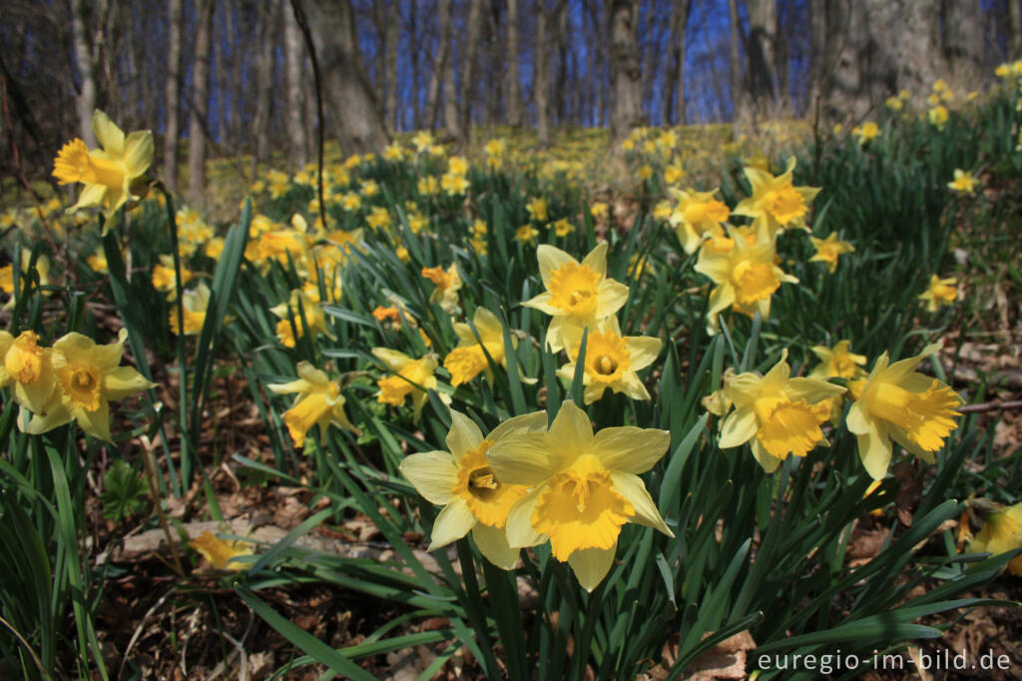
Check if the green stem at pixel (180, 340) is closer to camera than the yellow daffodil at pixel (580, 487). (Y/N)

N.

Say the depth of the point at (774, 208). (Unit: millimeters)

About 493 mm.

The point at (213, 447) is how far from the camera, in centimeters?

About 64.2 cm.

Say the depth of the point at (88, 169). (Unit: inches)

About 17.5 in.

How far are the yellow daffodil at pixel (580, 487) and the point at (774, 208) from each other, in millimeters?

About 321 mm.

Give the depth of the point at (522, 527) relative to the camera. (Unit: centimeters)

About 25.9 cm.

